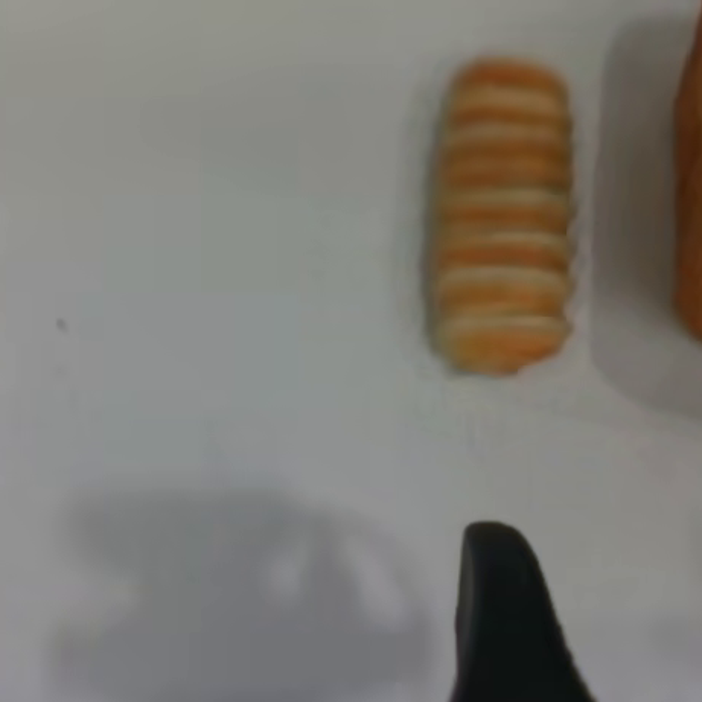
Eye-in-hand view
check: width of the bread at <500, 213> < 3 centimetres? No.
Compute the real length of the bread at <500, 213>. Approx. 14.3 centimetres.
